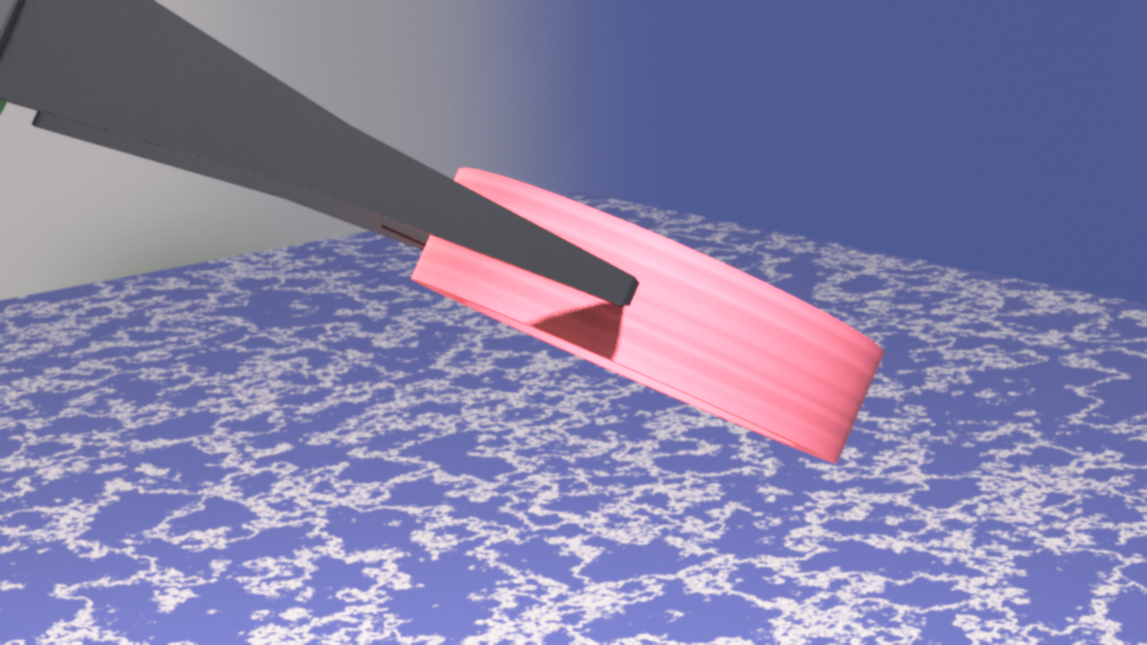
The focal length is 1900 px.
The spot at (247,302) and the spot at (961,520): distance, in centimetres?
About 235.4 cm.

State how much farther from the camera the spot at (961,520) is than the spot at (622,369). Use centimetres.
About 282.1 cm.

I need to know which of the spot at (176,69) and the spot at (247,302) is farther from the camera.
The spot at (247,302).

